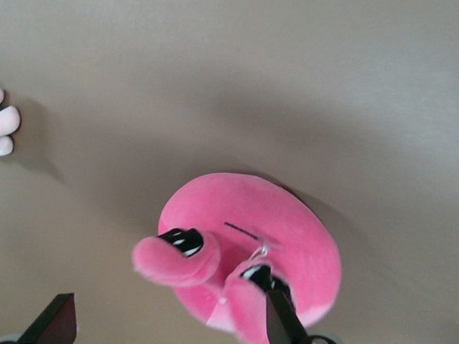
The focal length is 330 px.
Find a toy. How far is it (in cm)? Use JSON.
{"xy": [237, 238], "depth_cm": 25.2}
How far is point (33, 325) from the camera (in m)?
0.120
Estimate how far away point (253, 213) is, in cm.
27.3
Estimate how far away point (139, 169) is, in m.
0.453
